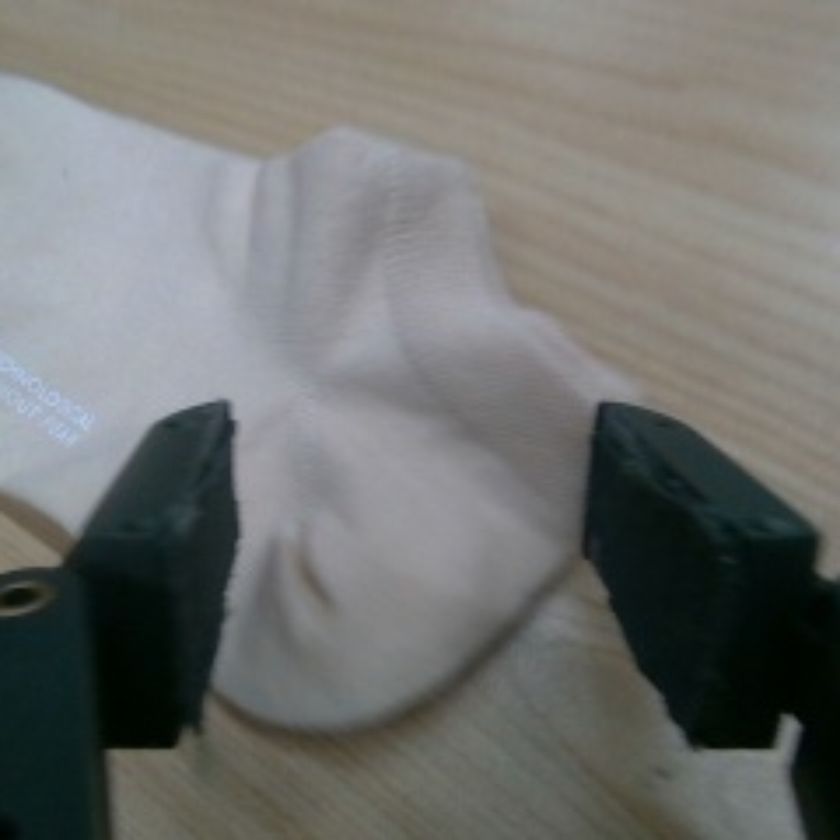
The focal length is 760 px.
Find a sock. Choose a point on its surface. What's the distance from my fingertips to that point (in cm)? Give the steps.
Where the fingertips would meet: pixel (412, 463), depth: about 11.2 cm
Sock: pixel (99, 271), depth: about 15.2 cm
Forward = object depth - fingertip depth = 15.2 - 11.2 = 4.0 cm
Right of the fingertips: about -5.9 cm
Down from the fingertips: about -3.6 cm
Distance = sqrt(forward^2 + right^2 + down^2) = sqrt(4.0^2 + (-5.9)^2 + (-3.6)^2) = 8.0 cm
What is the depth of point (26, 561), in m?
0.12
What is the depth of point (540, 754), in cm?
10.2
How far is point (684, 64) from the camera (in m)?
0.17
